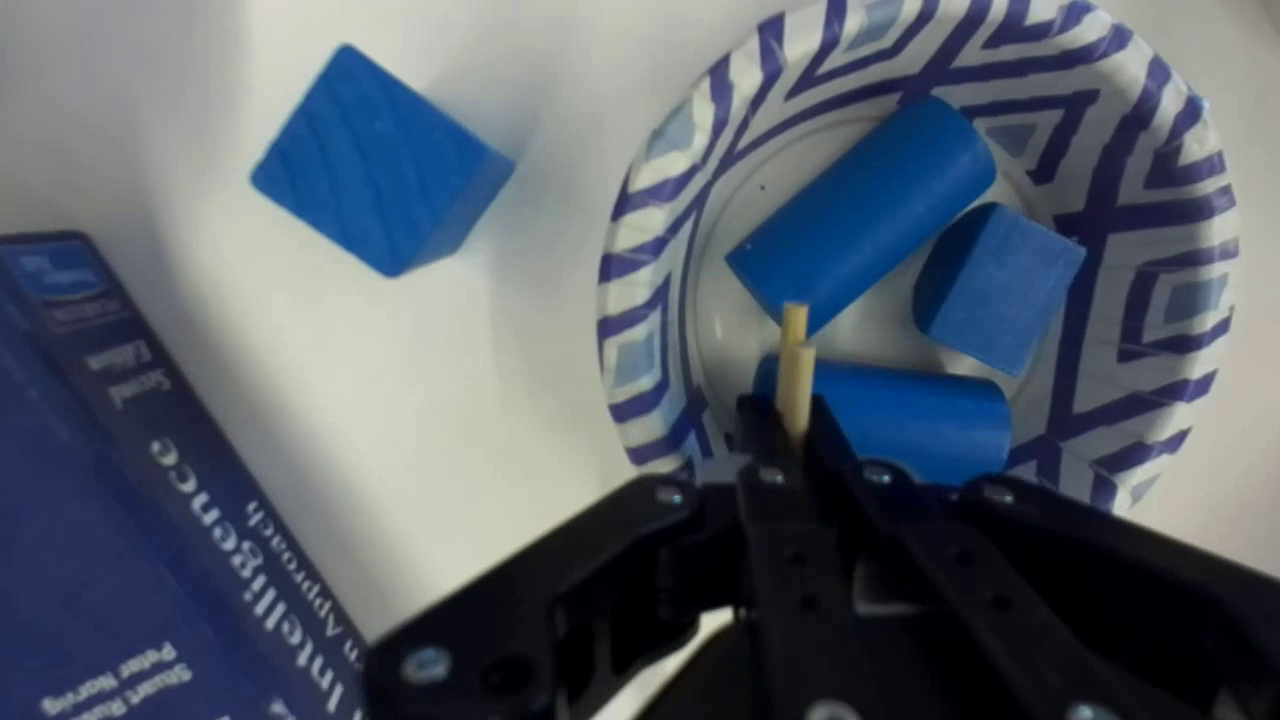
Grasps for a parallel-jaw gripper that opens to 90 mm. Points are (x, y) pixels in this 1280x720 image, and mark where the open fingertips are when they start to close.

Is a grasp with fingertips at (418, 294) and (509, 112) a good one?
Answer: Yes

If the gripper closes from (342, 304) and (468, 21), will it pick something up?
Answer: Yes

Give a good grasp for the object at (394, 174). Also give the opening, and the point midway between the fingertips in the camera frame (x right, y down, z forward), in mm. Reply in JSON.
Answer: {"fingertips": [[289, 88], [512, 245]], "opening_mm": 54, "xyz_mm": [-51, -41, 155]}

